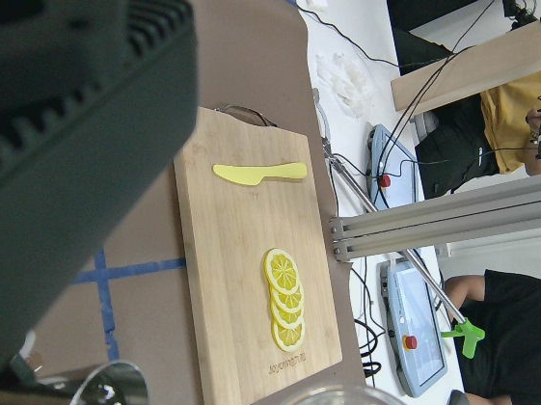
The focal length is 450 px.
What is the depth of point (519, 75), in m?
1.140
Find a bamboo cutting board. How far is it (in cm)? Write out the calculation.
Pixel: (232, 222)
Opposite edges: (238, 121), (274, 391)
Apparent size = sqrt((274 - 238)**2 + (391 - 121)**2) = 272 px
True size ~ 32.2 cm
Depth = focal length * true size / apparent size = 450 * 32.2 / 272 = 53.3 cm
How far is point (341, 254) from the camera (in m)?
0.673
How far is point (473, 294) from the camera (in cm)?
158.3
